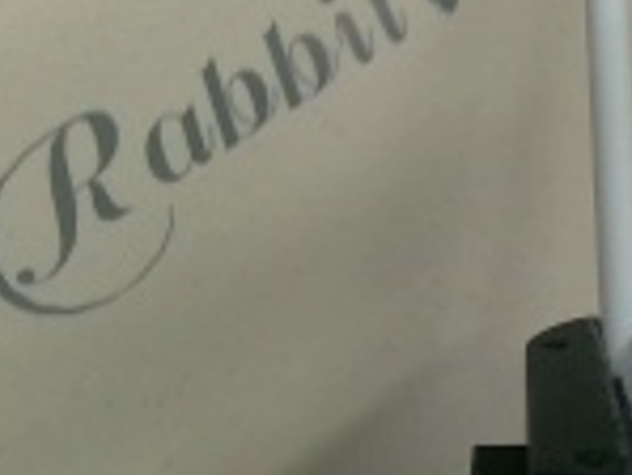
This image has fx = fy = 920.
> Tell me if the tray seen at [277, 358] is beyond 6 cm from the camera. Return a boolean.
True
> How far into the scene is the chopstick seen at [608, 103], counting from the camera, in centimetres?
Approximately 11.7 cm.
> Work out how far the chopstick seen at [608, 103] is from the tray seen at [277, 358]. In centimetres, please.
Best guess: 6.8 cm.
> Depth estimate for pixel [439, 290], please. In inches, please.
Roughly 6.2 in from the viewpoint.
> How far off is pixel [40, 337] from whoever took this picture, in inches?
Depth: 6.2 in.
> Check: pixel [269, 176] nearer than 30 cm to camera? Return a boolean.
True
